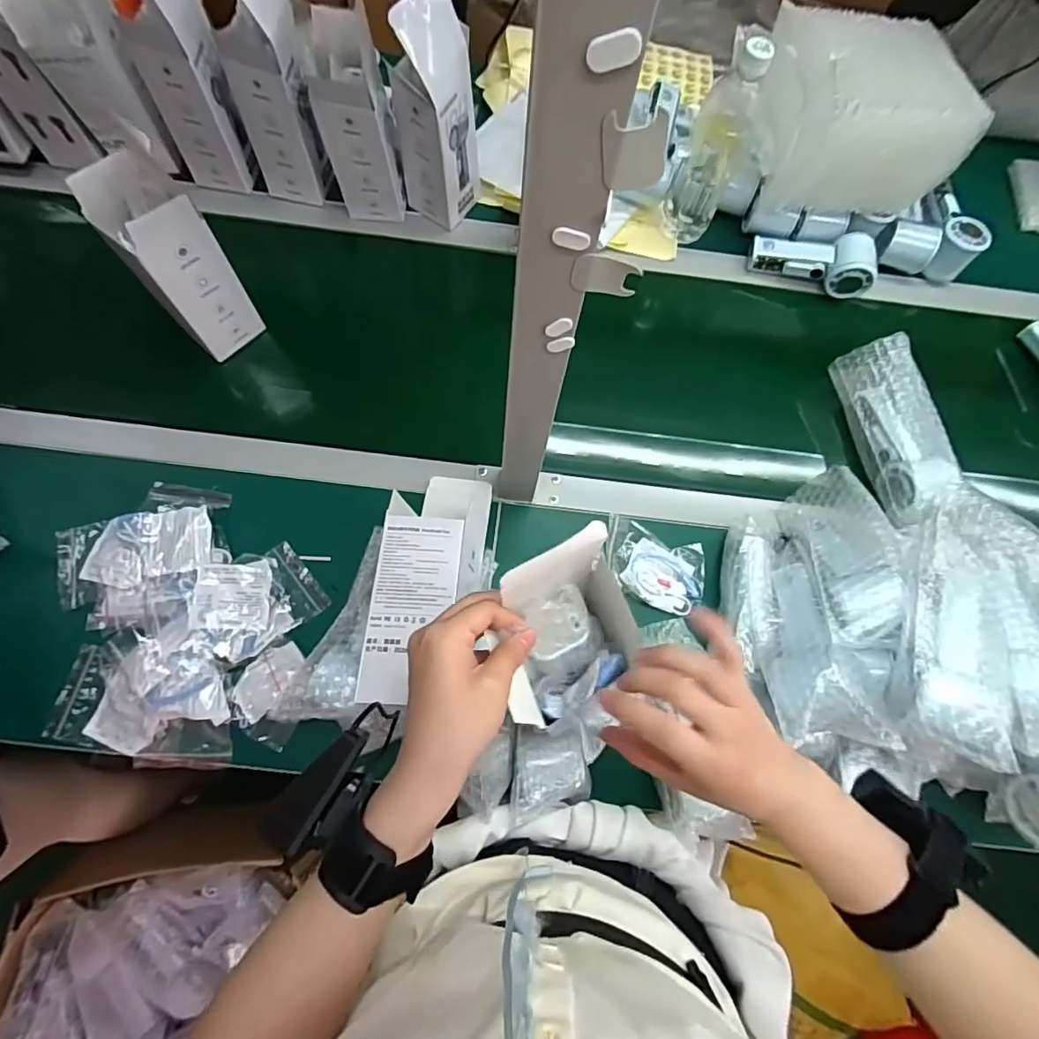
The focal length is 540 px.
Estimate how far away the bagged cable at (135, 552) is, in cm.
56.6
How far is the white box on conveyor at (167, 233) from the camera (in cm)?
56.5
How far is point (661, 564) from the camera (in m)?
0.589
